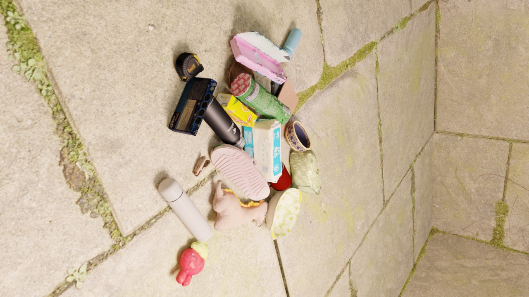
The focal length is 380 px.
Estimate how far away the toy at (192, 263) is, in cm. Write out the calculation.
Opposite edges: (199, 241), (183, 286)
Actual size parallel to the image plane: about 13.4 cm
Apparent size = sqrt((199 - 183)^2 + (286 - 241)^2) = 48 px
Distance from the camera = focal length * actual size / apparent size = 380 * 13.4 / 48 = 106.1 cm
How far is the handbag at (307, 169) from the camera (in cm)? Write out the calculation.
Opposite edges: (304, 151), (309, 193)
Actual size parallel to the image plane: about 16.0 cm
Apparent size = sqrt((309 - 304)^2 + (193 - 151)^2) = 42 px
Distance from the camera = focal length * actual size / apparent size = 380 * 16.0 / 42 = 144.8 cm
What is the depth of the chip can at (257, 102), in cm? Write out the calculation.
Opposite edges: (234, 79), (286, 122)
Actual size parallel to the image plane: about 20.2 cm
Apparent size = sqrt((286 - 234)^2 + (122 - 79)^2) = 67 px
Distance from the camera = focal length * actual size / apparent size = 380 * 20.2 / 67 = 114.6 cm
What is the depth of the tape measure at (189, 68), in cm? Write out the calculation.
Opposite edges: (181, 53), (194, 77)
Actual size parallel to the image plane: about 6.8 cm
Apparent size = sqrt((194 - 181)^2 + (77 - 53)^2) = 27 px
Distance from the camera = focal length * actual size / apparent size = 380 * 6.8 / 27 = 95.7 cm
